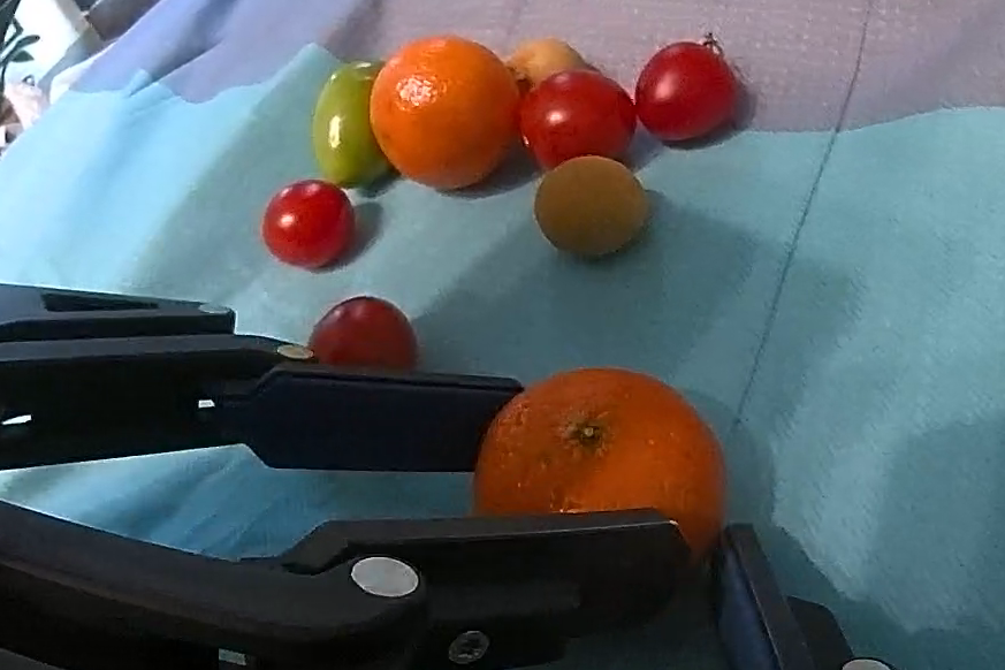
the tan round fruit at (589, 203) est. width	0.026m
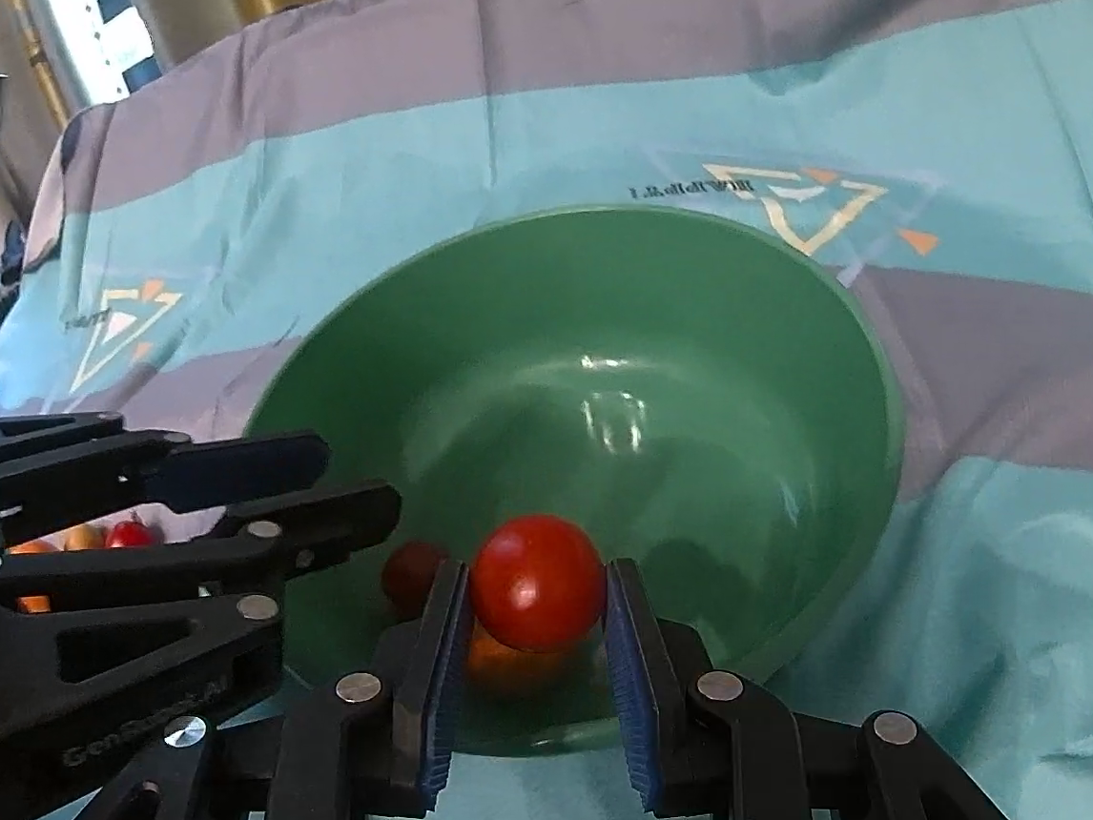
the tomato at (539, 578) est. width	0.026m
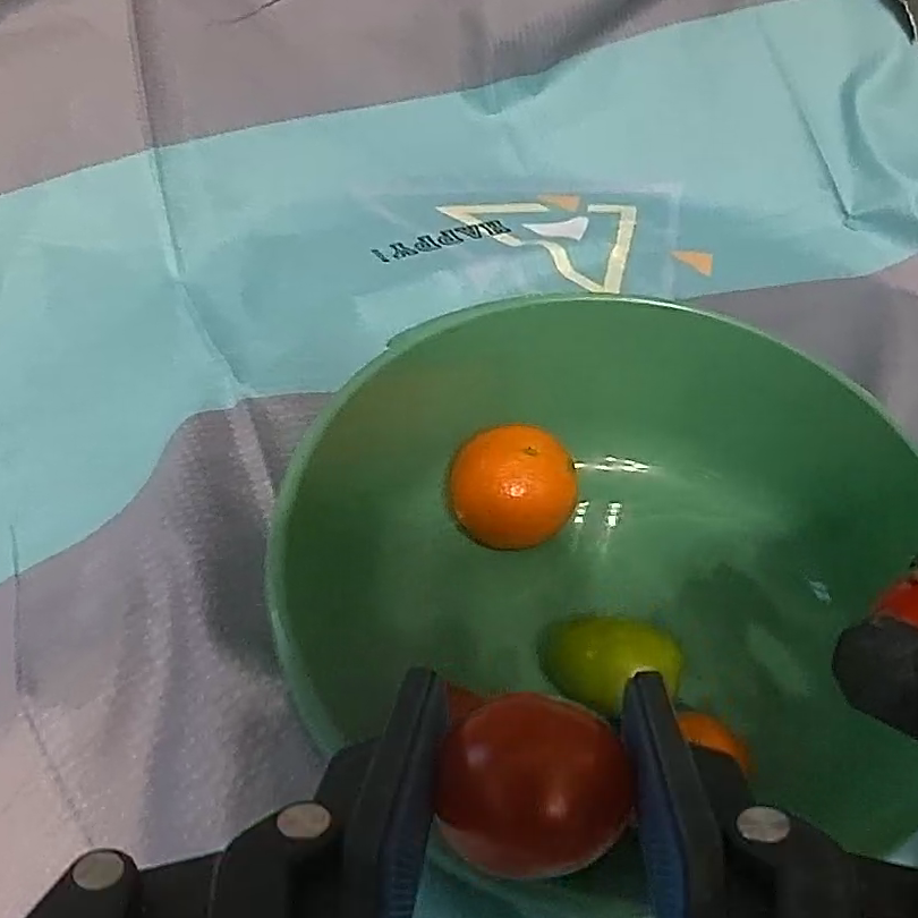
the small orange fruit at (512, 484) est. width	0.046m
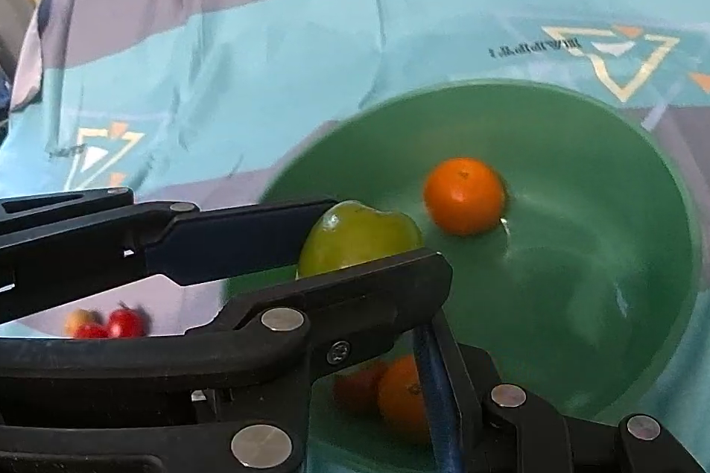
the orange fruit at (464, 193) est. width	0.047m
